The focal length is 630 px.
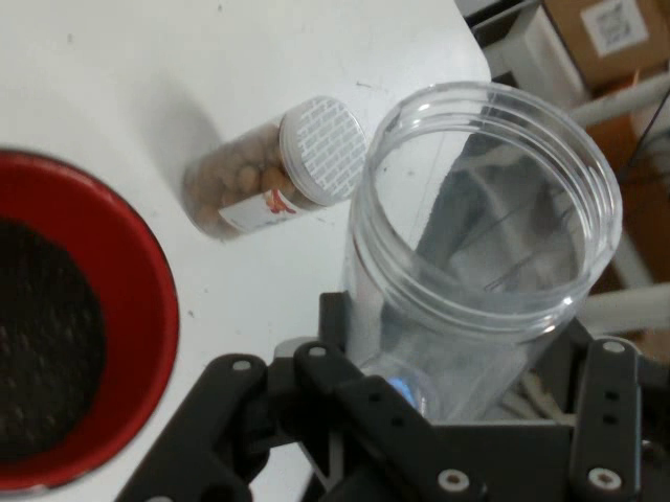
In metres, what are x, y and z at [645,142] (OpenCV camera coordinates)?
(0.574, -0.200, 1.185)

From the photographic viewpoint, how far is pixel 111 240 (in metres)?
0.345

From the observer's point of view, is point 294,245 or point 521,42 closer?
point 294,245

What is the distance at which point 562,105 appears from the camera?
3.991ft

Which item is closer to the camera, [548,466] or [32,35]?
[548,466]

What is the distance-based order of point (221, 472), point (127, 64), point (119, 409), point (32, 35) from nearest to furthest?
1. point (221, 472)
2. point (119, 409)
3. point (32, 35)
4. point (127, 64)

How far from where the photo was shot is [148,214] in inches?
16.37

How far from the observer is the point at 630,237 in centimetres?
131.7

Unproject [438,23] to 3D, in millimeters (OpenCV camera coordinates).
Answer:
(121, -268, 751)

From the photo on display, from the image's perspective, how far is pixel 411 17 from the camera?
2.330ft

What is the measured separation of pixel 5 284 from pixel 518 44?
41.44 inches

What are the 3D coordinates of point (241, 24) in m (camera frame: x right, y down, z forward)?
(-0.076, -0.182, 0.512)

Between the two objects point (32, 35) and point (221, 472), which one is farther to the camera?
point (32, 35)

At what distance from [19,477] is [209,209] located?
199mm

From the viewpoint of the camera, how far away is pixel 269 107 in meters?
0.518

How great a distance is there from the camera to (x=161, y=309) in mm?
345

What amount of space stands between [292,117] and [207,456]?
284 mm

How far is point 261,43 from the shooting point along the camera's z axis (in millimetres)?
525

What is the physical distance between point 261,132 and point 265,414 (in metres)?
0.273

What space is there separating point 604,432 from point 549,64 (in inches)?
47.92

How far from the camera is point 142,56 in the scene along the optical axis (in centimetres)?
43.7

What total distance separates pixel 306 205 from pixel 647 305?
0.576 meters

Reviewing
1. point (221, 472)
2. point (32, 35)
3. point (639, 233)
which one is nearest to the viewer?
point (221, 472)
